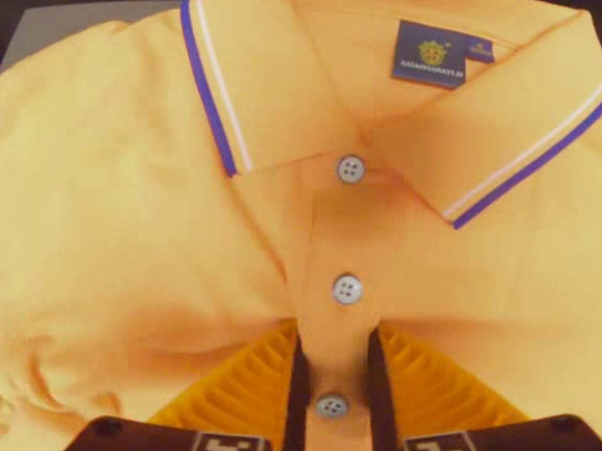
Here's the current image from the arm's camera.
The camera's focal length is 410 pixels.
Input: How much distance separates the camera from pixel [235, 119]? Give it in cm.
Output: 12.9 centimeters.
Input: How much distance separates the camera from pixel [518, 113]? Give it in cm.
Output: 12.2 centimeters.
Input: How much distance separates the camera from pixel [412, 40]? Give it in cm.
Output: 12.4 centimeters.
Input: How much distance separates the camera from pixel [517, 156]? Give it in cm.
Output: 12.3 centimeters.
Input: How much distance separates the camera from pixel [450, 61]? Give it in cm.
Output: 12.3 centimeters.
Input: How much distance separates the camera from pixel [481, 27]? Give it in cm.
Output: 12.1 centimeters.
Input: So how far away from us is pixel [574, 21] in this picture? Give it in cm.
Output: 11.1 centimeters.
